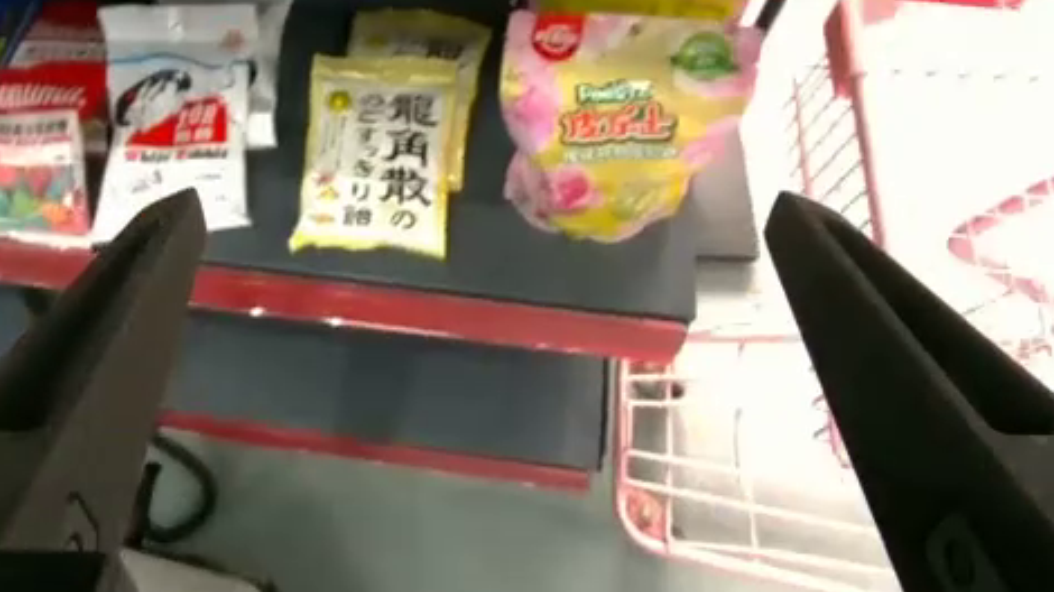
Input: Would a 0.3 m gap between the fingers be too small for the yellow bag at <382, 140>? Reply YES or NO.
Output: NO
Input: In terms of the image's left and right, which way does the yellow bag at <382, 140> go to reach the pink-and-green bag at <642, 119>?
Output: Right
